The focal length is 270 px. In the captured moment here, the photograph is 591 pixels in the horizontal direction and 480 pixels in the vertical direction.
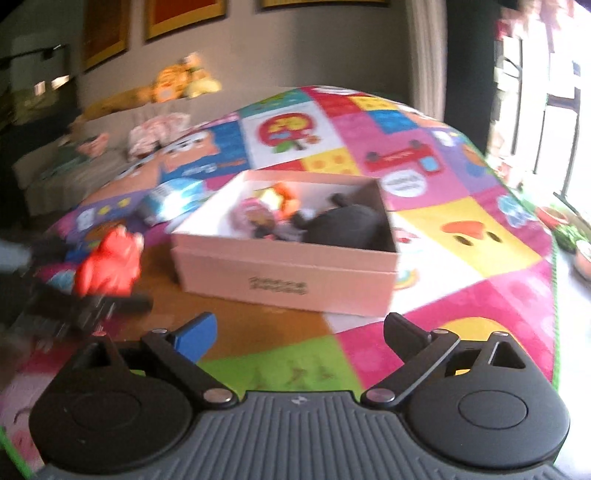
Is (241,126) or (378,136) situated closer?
(378,136)

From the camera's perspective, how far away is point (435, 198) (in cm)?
45.7

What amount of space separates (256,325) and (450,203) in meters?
0.406

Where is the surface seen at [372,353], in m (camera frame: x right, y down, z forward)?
(0.057, 0.082, 0.202)

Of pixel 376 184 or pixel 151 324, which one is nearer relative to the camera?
pixel 151 324

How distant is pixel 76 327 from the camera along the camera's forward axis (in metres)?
0.105

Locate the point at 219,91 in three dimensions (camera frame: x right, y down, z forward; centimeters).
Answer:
(-42.7, -83.6, 124.4)

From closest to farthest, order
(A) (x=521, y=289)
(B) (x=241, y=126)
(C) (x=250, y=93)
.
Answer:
(A) (x=521, y=289) → (B) (x=241, y=126) → (C) (x=250, y=93)

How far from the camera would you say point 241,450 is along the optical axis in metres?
0.040

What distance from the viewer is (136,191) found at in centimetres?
45.7

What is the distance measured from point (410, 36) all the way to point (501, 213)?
799mm

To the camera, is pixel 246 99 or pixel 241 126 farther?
pixel 246 99

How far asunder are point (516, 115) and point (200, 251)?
12.313 ft

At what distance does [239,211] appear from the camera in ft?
1.072

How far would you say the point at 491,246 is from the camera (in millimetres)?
340

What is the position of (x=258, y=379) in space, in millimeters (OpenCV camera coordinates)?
(-31, 94, 183)

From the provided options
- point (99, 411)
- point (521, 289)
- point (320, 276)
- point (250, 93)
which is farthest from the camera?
point (250, 93)

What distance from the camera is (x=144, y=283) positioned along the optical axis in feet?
0.884

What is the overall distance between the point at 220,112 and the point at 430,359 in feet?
4.754

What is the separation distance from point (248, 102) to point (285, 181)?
106.9 cm

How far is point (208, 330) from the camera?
113 mm

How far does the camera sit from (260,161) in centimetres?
53.0

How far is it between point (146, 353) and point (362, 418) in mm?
64
